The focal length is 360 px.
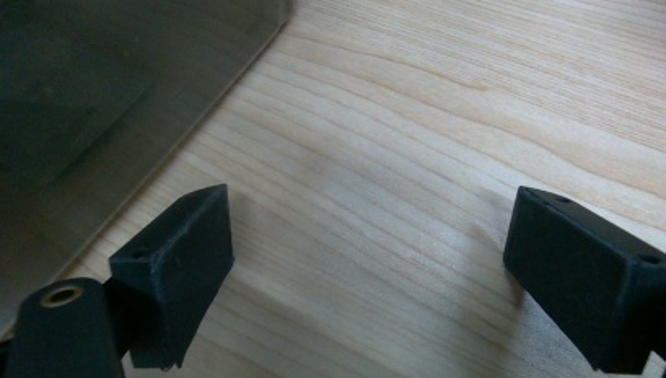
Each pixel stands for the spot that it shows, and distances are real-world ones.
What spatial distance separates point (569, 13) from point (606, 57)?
28 mm

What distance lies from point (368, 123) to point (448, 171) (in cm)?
3.2

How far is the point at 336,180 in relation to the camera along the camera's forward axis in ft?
0.37

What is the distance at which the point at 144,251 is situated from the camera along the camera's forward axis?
0.06 meters

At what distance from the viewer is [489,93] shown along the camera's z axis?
0.13m

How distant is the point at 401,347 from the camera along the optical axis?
9.0cm

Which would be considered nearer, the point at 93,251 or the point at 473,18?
the point at 93,251

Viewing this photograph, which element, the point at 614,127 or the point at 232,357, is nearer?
the point at 232,357

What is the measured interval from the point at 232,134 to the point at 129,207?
40 millimetres

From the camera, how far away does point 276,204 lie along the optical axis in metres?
0.11

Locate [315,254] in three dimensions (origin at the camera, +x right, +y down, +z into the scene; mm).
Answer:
(-5, 19, 102)

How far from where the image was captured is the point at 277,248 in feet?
0.34

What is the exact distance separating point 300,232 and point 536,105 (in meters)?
0.10

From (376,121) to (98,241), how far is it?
0.10m

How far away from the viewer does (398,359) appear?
0.292 feet

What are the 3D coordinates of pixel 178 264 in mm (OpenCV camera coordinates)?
(-29, 14, 67)

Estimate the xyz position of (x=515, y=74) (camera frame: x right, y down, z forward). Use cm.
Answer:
(7.0, -4.4, 13.5)

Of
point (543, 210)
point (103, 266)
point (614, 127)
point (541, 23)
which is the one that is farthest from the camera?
point (541, 23)

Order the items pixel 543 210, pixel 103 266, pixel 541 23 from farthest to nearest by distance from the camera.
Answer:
pixel 541 23
pixel 103 266
pixel 543 210

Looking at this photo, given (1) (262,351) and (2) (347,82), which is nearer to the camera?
(1) (262,351)

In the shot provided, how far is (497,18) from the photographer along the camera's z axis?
151mm

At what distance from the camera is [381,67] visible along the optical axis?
5.40 inches

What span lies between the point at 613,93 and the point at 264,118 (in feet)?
0.42
